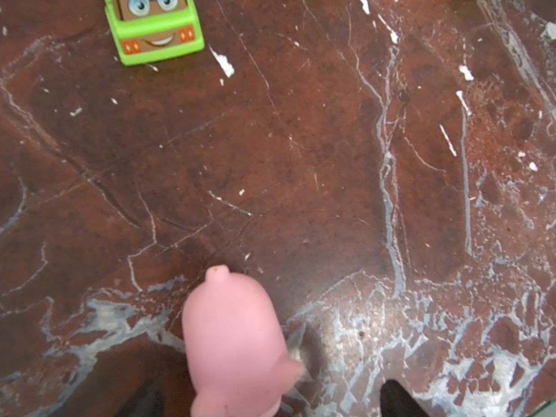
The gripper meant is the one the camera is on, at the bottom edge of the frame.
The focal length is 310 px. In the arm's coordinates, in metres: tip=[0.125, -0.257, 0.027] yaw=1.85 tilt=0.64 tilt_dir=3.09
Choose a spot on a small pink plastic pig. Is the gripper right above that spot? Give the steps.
Small pink plastic pig: pixel (244, 370)
Spot straight below the gripper: (272, 402)
Error right in the picture: about -0.010 m
Error up in the picture: about 0.010 m
Picture right, in the arm's axes = (cos(yaw), sin(yaw)) = (cos(1.85), sin(1.85)) = (-0.276, 0.961)
Picture up, in the arm's axes = (-sin(yaw), cos(yaw)) = (-0.961, -0.276)
Move = error right * picture right + error up * picture up = -0.010 * (-0.276, 0.961) + 0.010 * (-0.961, -0.276) = (-0.007, -0.012) m
Goal = tip + move = (0.125, -0.257) + (-0.007, -0.012) = (0.118, -0.269) m
Distance to move = sqrt((-0.007)^2 + (-0.012)^2) = 0.014 m
Lined up (within 0.02 m)? 0.014 < 0.02, so yes
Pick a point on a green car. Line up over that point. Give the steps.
Green car: pixel (153, 19)
Spot straight below the gripper: (272, 402)
Error right in the picture: about -0.040 m
Error up in the picture: about 0.113 m
Picture right, in the arm's axes = (cos(yaw), sin(yaw)) = (cos(1.85), sin(1.85)) = (-0.276, 0.961)
Picture up, in the arm's axes = (-sin(yaw), cos(yaw)) = (-0.961, -0.276)
Move = error right * picture right + error up * picture up = -0.040 * (-0.276, 0.961) + 0.113 * (-0.961, -0.276) = (-0.098, -0.070) m
Goal = tip + move = (0.125, -0.257) + (-0.098, -0.070) = (0.027, -0.327) m
Distance to move = sqrt((-0.098)^2 + (-0.070)^2) = 0.120 m
Lined up before moving (within 0.02 m)? 0.120 >= 0.02, so no
